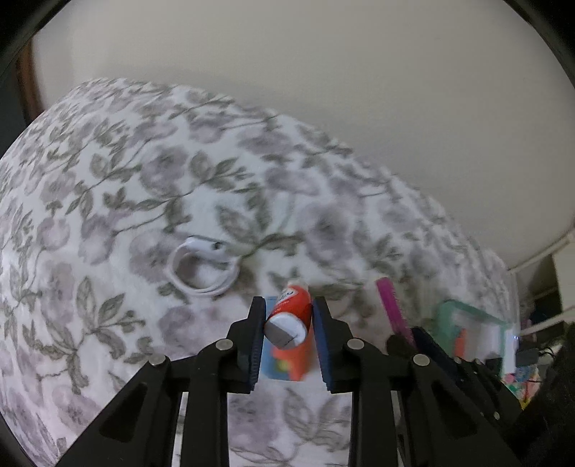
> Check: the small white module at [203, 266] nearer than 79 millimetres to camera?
no
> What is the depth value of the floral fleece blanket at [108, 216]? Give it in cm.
17.8 centimetres
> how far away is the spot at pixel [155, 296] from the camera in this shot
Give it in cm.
16.6 centimetres
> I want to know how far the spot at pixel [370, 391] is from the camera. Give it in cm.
5.2 centimetres
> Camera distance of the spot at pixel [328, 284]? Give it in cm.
21.8 centimetres
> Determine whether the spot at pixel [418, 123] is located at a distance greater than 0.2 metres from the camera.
yes
